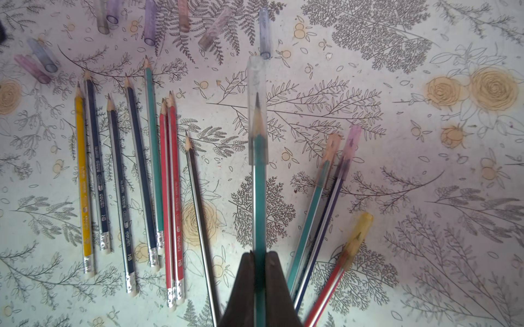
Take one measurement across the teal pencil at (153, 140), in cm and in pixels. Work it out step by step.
Actual size ~ 18.2 cm
Opposite edges: (148, 59), (161, 254)
Apparent size = sqrt((161 - 148)**2 + (254 - 59)**2) = 195 px
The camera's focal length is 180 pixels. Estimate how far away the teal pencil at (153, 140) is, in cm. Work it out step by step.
Depth = focal length * actual size / apparent size = 180 * 18.2 / 195 = 16.8 cm
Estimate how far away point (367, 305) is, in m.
0.15
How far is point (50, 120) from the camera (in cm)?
19.9
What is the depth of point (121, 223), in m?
0.17
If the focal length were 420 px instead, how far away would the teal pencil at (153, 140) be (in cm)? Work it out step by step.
Depth = focal length * actual size / apparent size = 420 * 18.2 / 195 = 39.2 cm
